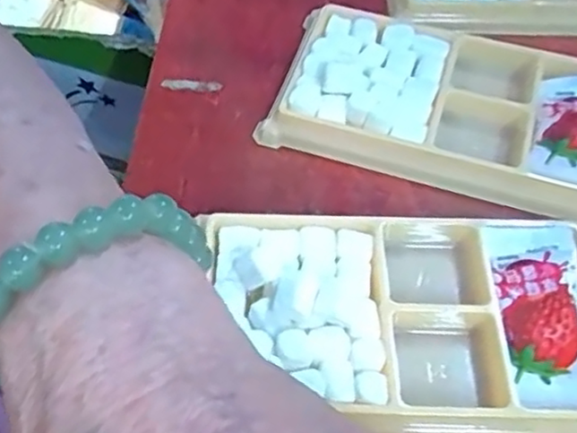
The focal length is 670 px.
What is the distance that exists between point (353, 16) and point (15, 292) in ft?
0.67

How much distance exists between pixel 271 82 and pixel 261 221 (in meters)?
0.08

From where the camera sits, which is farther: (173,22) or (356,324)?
(173,22)

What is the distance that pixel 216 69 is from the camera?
11.21 inches

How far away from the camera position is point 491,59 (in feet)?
0.94

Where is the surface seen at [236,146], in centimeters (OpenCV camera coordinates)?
(-2.1, -2.8, 26.6)

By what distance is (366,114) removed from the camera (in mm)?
259

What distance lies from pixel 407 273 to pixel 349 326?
3.6 cm

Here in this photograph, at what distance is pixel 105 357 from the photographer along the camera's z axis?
0.13m

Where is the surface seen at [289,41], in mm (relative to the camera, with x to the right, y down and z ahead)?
(0, -77, 299)

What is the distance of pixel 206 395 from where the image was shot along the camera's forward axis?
13.1 cm

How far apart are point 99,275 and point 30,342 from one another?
21mm

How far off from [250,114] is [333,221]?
0.07m

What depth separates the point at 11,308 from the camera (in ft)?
0.47

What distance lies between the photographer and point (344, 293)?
0.699 feet

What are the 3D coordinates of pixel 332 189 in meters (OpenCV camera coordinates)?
(0.017, -0.010, 0.262)

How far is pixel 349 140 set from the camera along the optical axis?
25.4 cm

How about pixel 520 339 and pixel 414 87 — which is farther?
pixel 414 87

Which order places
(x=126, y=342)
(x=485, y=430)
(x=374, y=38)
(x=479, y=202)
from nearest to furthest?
1. (x=126, y=342)
2. (x=485, y=430)
3. (x=479, y=202)
4. (x=374, y=38)

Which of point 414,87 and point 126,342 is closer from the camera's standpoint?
point 126,342

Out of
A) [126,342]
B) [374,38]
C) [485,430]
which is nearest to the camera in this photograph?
[126,342]

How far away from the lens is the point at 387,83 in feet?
0.88

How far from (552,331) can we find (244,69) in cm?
15.8
